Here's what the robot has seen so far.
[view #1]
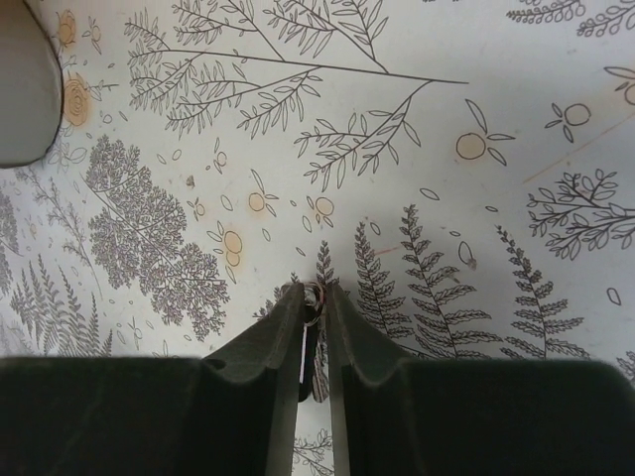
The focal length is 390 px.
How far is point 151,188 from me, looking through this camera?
8.0in
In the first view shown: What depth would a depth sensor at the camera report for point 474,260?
4.8in
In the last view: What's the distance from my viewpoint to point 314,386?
6.6in
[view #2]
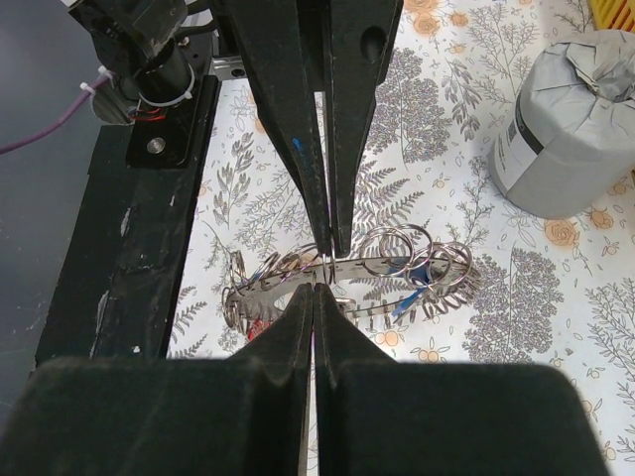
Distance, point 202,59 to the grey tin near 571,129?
15.5in
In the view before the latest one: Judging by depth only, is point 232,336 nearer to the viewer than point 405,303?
nope
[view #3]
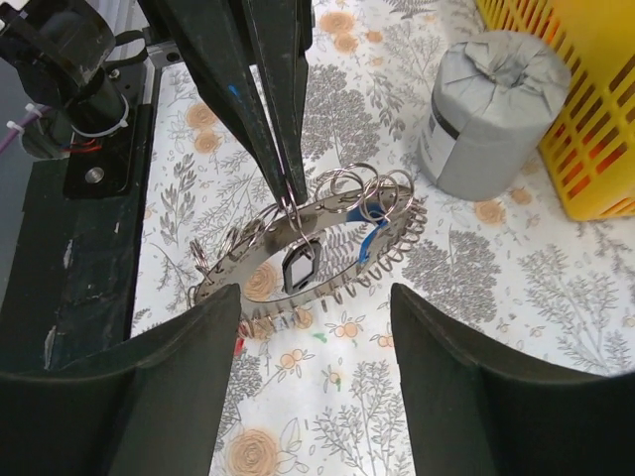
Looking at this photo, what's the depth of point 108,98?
16.0in
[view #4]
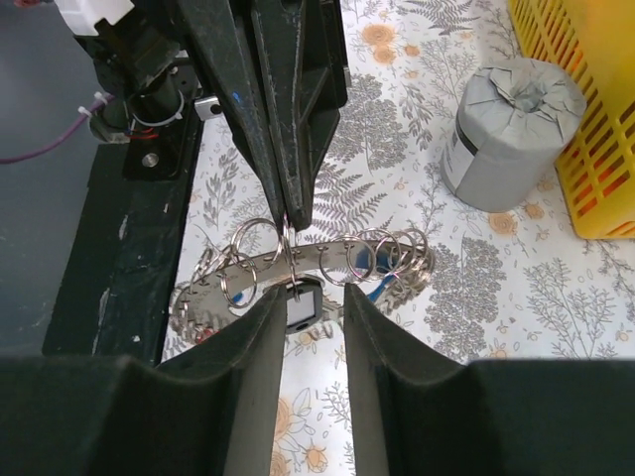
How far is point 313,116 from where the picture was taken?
7.1in
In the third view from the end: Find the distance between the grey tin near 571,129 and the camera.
10.3in
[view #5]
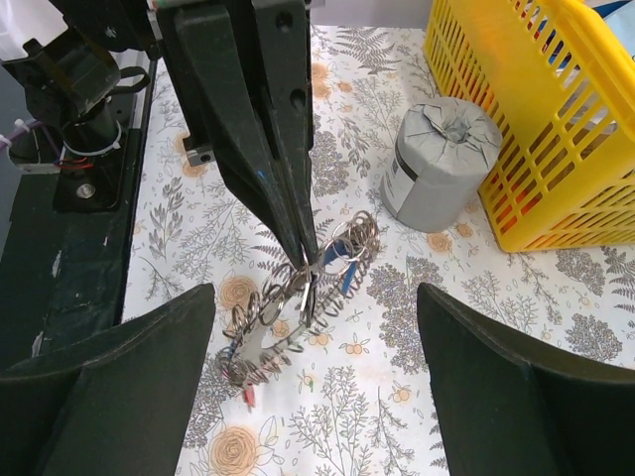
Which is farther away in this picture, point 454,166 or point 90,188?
point 90,188
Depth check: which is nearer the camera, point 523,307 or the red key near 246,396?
the red key near 246,396
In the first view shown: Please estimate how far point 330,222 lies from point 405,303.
1.6in
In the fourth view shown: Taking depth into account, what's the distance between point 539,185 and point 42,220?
22.6in
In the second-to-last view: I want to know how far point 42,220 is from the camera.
17.8in
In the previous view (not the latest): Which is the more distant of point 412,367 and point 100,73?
point 100,73
